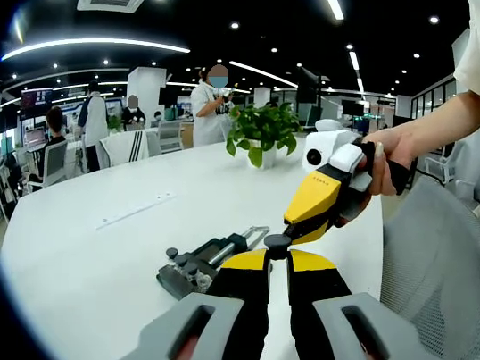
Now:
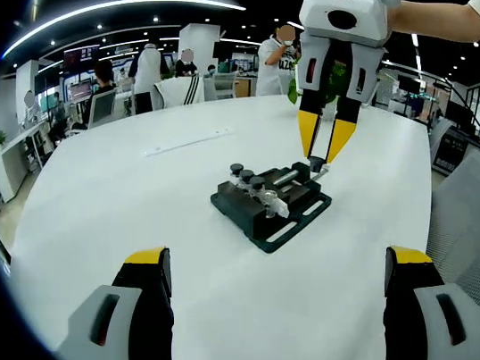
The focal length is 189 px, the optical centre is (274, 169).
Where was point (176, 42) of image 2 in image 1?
[124, 86]
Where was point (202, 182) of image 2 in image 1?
[149, 259]
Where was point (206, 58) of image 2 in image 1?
[152, 104]
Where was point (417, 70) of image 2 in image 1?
[360, 92]
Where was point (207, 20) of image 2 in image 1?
[154, 64]
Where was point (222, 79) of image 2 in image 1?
[168, 126]
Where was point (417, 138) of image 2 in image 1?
hidden
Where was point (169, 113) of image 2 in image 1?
[116, 173]
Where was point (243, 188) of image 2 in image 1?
[180, 273]
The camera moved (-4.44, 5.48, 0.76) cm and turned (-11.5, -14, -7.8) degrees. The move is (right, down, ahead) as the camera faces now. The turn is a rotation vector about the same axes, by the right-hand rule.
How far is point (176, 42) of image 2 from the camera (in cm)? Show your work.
Same point in image 1: (124, 86)
Lens distortion: too large to triangulate
Depth by eye: about 442.4 cm
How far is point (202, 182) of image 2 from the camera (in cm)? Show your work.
Same point in image 1: (149, 259)
Lens distortion: too large to triangulate
Depth by eye: about 33.6 cm
